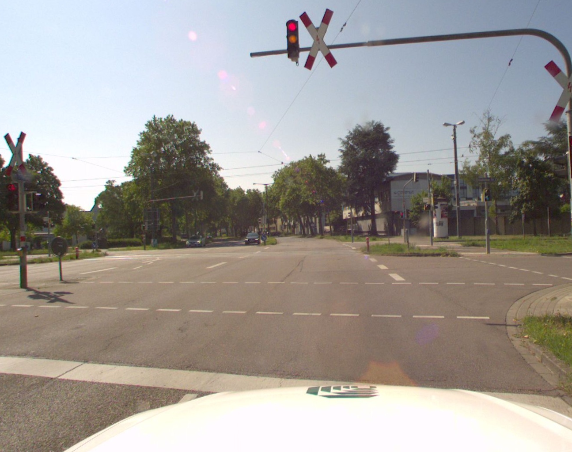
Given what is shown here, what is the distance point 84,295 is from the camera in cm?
1100

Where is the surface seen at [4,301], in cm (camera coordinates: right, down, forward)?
(-632, 170, 1059)

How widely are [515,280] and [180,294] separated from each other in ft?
27.6

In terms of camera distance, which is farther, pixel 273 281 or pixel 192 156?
pixel 192 156

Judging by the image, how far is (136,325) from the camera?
23.4ft

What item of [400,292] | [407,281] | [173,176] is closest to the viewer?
[400,292]

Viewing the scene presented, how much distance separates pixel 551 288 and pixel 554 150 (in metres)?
66.8

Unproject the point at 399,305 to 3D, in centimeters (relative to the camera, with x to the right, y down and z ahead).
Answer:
(216, 147, 792)

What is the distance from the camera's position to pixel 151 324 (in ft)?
23.9

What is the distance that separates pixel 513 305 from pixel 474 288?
2105 mm

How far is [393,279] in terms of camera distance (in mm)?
11525

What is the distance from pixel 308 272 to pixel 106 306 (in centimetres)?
682

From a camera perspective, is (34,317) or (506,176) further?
(506,176)

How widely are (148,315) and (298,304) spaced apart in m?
2.74

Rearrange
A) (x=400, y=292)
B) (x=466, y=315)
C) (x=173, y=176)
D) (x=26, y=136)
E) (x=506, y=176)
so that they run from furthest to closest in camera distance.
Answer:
(x=173, y=176)
(x=506, y=176)
(x=26, y=136)
(x=400, y=292)
(x=466, y=315)

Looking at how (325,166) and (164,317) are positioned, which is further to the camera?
(325,166)

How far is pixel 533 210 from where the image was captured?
129 ft

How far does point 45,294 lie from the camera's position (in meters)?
11.7

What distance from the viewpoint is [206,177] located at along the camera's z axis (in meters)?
64.2

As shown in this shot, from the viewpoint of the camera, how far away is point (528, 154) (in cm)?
3997

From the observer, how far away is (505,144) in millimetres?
43581

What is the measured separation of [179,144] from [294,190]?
20309 millimetres

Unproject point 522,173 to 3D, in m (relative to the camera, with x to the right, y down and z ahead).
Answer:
(23.50, -5.08, 39.94)
